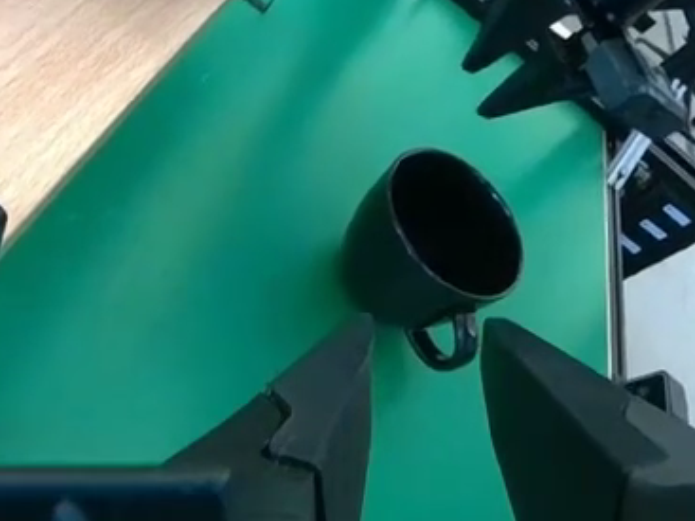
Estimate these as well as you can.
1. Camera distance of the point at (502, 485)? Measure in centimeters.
42.0
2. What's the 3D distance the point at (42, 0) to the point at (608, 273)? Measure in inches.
22.1
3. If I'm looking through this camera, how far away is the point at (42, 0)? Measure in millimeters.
216
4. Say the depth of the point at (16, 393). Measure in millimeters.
303
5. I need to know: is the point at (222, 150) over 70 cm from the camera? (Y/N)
N
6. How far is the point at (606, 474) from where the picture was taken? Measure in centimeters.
6.1
